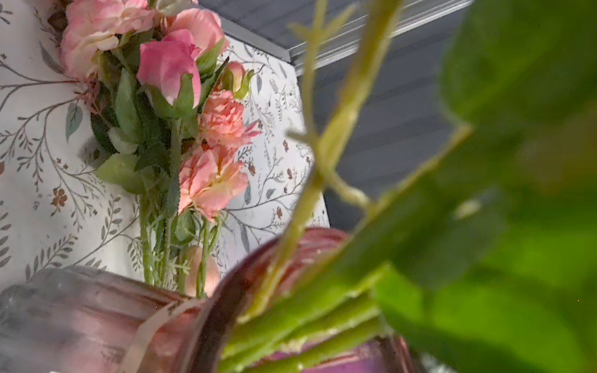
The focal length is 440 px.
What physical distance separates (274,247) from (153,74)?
0.224 meters

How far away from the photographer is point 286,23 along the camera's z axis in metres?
0.690

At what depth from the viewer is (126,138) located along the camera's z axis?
31.0 cm

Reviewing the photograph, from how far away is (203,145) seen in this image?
0.352 metres

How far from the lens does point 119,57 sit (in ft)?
0.986

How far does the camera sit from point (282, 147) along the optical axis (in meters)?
0.647

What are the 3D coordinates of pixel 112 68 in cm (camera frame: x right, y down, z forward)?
(-14.2, -8.4, 30.7)

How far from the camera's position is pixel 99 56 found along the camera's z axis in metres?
0.295

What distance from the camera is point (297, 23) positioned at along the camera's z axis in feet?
2.301

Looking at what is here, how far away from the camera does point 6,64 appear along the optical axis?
26.0cm

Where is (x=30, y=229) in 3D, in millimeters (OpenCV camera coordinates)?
(-176, 28, 259)

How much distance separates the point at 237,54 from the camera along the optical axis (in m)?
0.577

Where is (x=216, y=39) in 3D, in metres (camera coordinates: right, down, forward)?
(-0.069, -0.116, 0.354)
